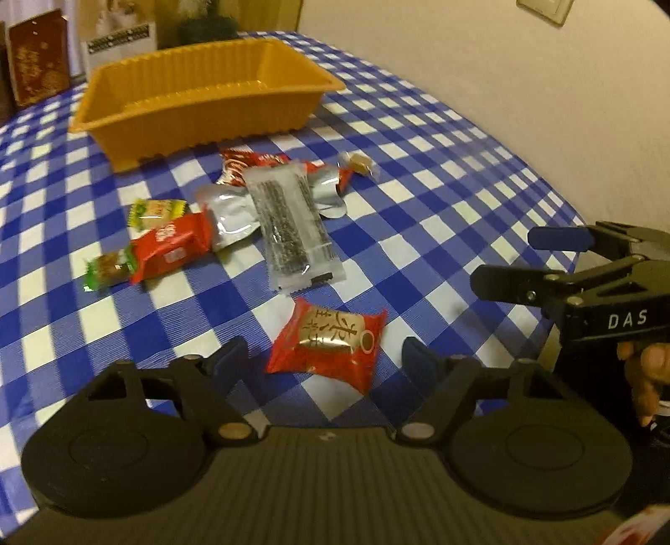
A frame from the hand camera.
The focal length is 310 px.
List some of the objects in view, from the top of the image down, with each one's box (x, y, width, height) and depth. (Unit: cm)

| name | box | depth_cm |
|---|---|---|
| orange plastic basket | [69, 39, 276, 133] | 21.2 |
| red snack packet | [217, 149, 73, 38] | 25.2 |
| clear plastic snack packet | [338, 151, 42, 31] | 28.9 |
| clear plastic snack packet | [244, 162, 101, 131] | 19.5 |
| silver foil packet | [195, 165, 152, 86] | 21.2 |
| clear plastic snack packet | [195, 184, 65, 67] | 21.2 |
| yellow candy wrapper | [128, 199, 59, 32] | 20.6 |
| red snack packet | [130, 213, 81, 71] | 17.6 |
| green candy wrapper | [84, 246, 53, 45] | 16.9 |
| red snack packet | [266, 298, 121, 97] | 15.4 |

